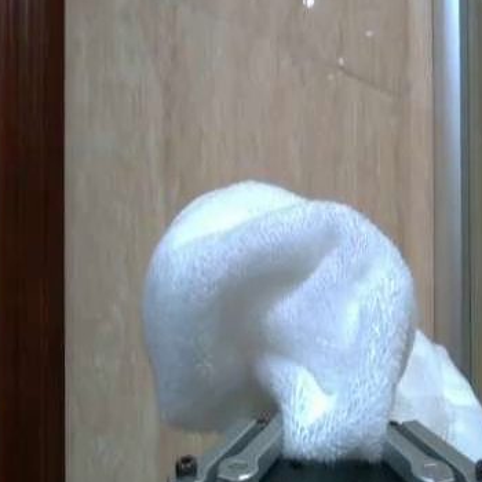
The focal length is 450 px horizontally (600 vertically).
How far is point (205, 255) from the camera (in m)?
0.164
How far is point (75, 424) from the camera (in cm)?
33.8
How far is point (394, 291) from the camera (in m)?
0.161
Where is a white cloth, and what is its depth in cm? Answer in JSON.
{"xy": [278, 296], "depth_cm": 16.8}
